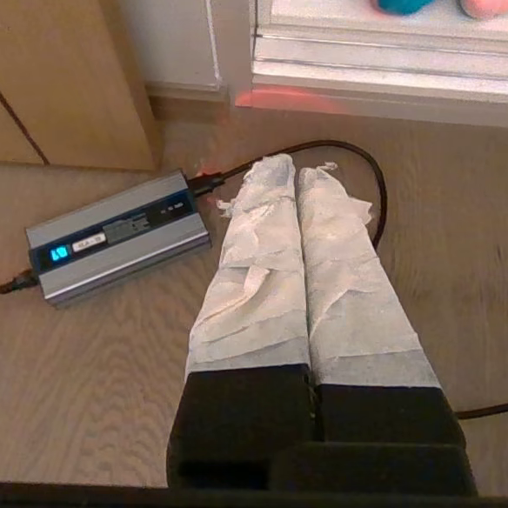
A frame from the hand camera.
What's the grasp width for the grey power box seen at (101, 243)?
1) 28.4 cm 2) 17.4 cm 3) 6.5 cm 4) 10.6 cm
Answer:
4
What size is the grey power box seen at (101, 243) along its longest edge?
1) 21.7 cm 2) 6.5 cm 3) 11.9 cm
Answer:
1
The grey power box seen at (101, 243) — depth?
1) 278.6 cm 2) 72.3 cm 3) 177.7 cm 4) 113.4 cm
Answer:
2
